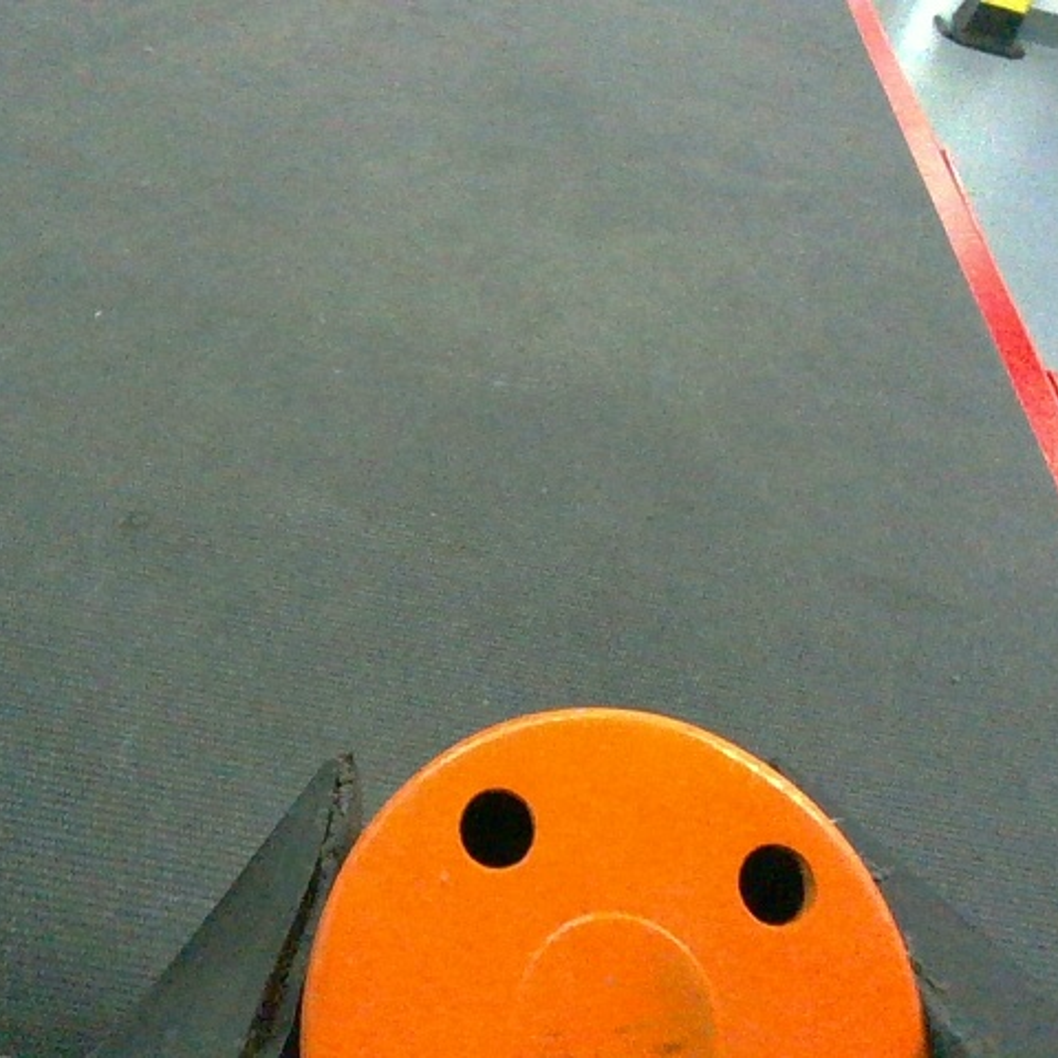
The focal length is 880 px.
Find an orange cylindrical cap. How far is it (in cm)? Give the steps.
Pixel: (616, 904)
Endpoints: (333, 882), (873, 882)
Size in the image = 873 - 333 = 540 px
Real size ≈ 4.2 cm
Depth = focal length · real size / size in the image = 880 · 4.2 / 540 = 6.8 cm
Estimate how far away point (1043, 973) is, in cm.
25.7
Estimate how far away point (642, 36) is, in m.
0.690
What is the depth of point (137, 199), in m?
0.426
